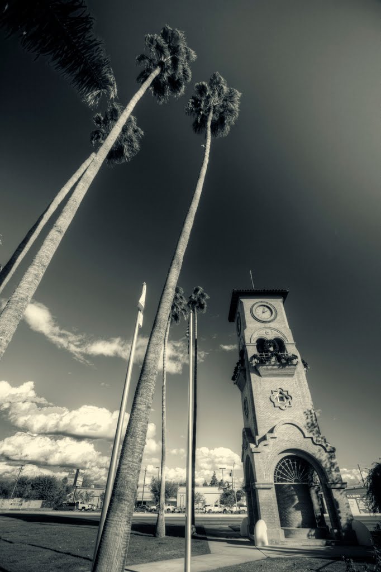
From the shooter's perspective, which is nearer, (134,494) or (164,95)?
(134,494)

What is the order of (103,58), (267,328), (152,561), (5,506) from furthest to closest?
(5,506), (267,328), (152,561), (103,58)

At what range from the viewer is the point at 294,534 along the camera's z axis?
15969 millimetres

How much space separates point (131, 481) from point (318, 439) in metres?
17.3

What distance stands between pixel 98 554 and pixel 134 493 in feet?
3.35

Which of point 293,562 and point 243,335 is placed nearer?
point 293,562

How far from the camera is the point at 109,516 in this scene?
4969 millimetres

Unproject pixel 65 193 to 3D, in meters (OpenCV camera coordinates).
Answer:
(-5.96, -4.41, 12.69)

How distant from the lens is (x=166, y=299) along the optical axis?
825cm

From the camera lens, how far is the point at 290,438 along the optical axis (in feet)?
59.8

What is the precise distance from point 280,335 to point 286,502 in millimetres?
11781

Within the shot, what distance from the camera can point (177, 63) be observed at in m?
14.6

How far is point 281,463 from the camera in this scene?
18.0 m

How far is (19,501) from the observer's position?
2410 inches

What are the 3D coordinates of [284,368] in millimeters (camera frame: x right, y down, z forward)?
(7564, 6666, 21359)

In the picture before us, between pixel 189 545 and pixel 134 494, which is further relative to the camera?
pixel 189 545

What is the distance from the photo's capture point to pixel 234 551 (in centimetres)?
1377

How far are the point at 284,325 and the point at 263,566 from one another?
1698 cm

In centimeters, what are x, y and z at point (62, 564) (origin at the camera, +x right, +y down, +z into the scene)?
(-458, 999, 953)

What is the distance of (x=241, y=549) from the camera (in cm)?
1416

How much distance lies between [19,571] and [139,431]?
732 centimetres

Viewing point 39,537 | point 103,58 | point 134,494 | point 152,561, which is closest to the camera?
point 134,494

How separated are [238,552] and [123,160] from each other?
22.6 meters
